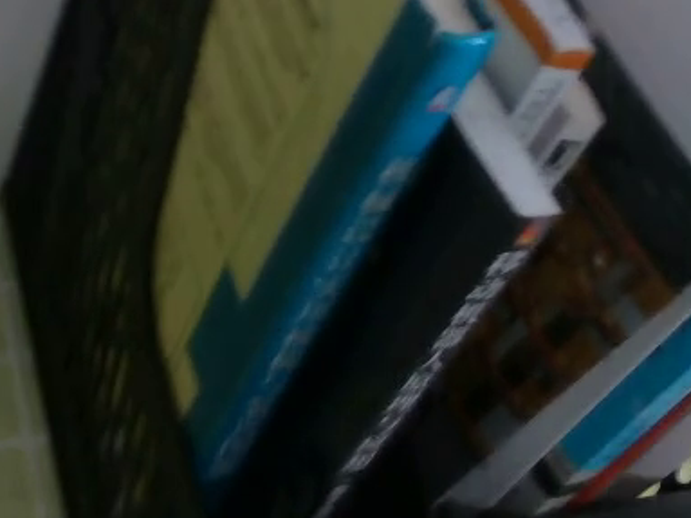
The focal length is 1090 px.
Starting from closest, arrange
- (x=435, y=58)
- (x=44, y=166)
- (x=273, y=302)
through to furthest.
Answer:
(x=435, y=58)
(x=273, y=302)
(x=44, y=166)

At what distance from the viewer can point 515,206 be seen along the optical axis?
0.257 metres

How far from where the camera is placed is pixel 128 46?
0.414m

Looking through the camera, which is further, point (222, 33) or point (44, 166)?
point (44, 166)

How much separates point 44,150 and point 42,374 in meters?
0.101

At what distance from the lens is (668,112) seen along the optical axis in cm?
31.1

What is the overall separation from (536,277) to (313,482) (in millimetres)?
96

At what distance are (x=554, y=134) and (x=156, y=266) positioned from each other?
156mm

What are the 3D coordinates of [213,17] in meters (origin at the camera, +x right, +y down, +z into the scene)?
(-0.042, -0.077, 0.348)

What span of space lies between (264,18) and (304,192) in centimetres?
5.8

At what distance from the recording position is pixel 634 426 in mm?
362

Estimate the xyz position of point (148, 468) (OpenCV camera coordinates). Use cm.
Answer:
(-6.6, 7.1, 37.8)

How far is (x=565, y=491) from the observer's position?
38.7cm

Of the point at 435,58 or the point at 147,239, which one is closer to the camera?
the point at 435,58

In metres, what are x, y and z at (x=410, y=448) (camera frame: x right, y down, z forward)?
(0.024, 0.069, 0.398)

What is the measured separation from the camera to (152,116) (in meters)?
0.393

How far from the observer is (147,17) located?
0.398m

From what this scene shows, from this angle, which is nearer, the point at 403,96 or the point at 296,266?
the point at 403,96

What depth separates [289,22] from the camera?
302 mm

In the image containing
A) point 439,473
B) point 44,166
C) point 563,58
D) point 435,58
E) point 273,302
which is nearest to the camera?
point 435,58

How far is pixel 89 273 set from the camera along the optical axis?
0.442 meters

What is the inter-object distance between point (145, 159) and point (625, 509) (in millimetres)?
217

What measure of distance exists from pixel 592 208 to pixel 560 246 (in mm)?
17
